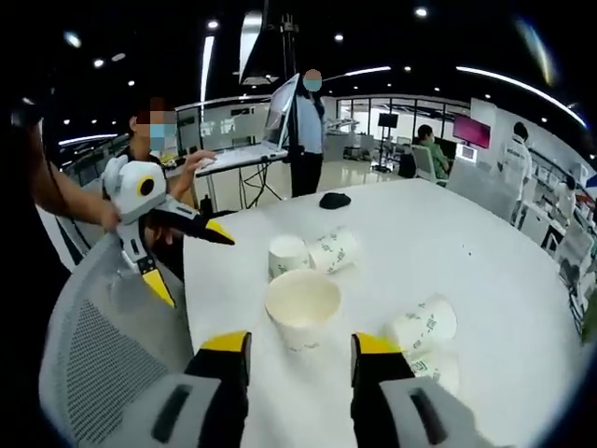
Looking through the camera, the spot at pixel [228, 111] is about 435cm away.
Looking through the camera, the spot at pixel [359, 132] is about 472cm away.
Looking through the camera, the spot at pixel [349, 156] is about 474cm away.
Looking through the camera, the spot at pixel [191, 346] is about 22cm away.
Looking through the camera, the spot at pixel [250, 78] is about 363cm away.
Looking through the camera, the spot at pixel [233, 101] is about 433cm away.
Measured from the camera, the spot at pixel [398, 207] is 59cm away.
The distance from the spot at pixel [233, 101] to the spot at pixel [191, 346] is 609cm.
